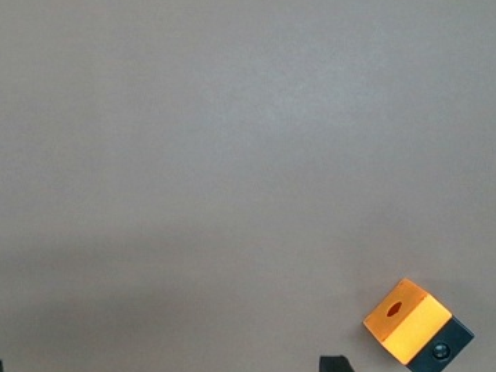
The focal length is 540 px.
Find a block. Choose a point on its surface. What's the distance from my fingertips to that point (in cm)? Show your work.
Where the fingertips would meet: pixel (163, 367), depth ≈ 16.4 cm
Block: pixel (411, 322), depth ≈ 53.8 cm
Forward = object depth - fingertip depth = 53.8 - 16.4 = 37.4 cm
Right of the fingertips ≈ 22.6 cm
Down from the fingertips ≈ 9.2 cm
Straight-line distance = √(forward² + right² + down²) = √(37.4² + 22.6² + 9.2²) = 44.7 cm
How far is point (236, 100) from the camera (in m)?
0.607
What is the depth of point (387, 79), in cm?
59.9
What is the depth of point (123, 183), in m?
0.618
